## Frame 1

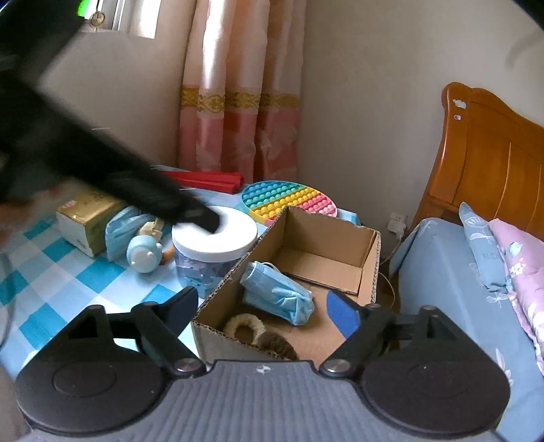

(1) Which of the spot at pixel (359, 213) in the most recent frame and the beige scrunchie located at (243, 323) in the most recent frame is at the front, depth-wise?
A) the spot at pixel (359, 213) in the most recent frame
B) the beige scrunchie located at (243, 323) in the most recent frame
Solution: B
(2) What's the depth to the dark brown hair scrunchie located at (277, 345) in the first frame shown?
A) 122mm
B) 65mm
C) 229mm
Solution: C
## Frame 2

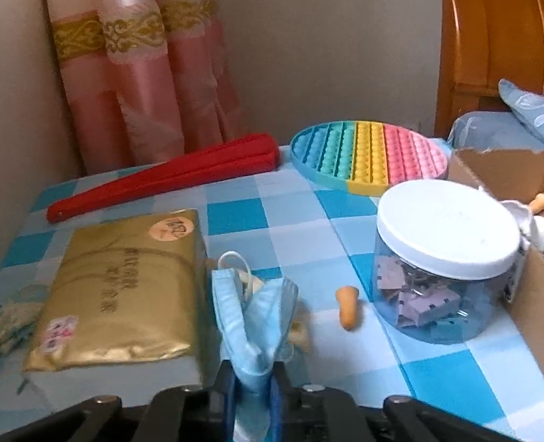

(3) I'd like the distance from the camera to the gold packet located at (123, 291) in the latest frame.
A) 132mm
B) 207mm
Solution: B
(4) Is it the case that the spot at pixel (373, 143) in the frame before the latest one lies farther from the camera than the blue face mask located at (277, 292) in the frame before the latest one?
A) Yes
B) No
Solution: A
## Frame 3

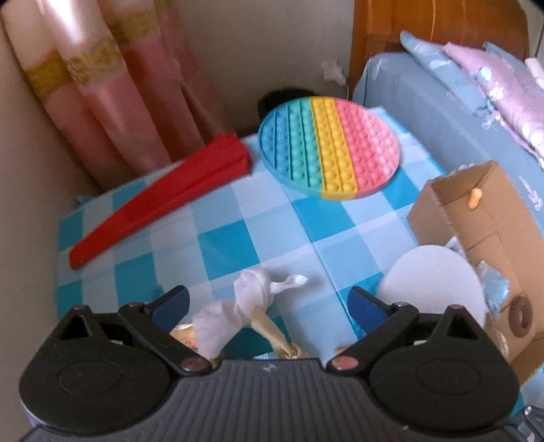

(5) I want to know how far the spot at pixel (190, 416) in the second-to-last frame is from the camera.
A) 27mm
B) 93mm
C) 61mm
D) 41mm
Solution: B
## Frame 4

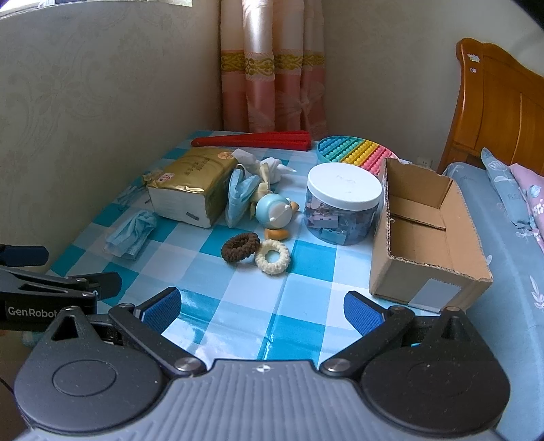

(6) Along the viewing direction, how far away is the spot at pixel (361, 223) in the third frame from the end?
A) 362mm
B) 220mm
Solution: A
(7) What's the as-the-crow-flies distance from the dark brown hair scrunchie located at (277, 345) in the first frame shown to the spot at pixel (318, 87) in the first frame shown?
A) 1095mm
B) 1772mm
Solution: A
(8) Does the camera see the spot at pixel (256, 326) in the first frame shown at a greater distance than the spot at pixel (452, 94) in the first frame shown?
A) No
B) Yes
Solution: A
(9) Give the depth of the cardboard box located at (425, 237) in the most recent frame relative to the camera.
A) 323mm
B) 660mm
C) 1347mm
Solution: A
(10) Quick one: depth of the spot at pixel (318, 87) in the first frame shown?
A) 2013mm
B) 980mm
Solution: B
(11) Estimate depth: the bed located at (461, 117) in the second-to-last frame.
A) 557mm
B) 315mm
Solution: A
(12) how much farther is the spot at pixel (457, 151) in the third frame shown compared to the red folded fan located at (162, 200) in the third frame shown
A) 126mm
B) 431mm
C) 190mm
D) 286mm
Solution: D
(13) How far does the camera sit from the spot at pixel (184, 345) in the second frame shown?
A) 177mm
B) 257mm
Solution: A
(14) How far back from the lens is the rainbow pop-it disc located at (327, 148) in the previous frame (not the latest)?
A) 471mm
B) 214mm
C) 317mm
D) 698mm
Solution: C
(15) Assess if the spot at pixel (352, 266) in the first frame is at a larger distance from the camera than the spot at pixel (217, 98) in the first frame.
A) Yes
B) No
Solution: B
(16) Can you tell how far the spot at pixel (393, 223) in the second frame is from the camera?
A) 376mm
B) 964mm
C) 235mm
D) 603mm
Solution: C
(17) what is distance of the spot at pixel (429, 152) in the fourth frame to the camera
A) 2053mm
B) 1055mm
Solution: B
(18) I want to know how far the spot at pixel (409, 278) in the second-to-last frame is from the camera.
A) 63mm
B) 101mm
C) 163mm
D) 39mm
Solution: C
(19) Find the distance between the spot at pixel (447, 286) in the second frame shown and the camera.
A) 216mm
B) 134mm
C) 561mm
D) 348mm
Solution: A
